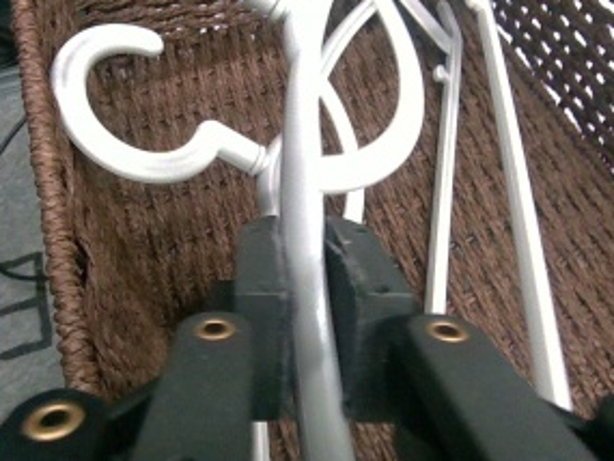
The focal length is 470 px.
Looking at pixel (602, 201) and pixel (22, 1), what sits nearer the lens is pixel (22, 1).
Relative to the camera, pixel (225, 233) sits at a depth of 24.1 cm.
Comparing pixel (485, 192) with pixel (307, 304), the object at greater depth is pixel (485, 192).
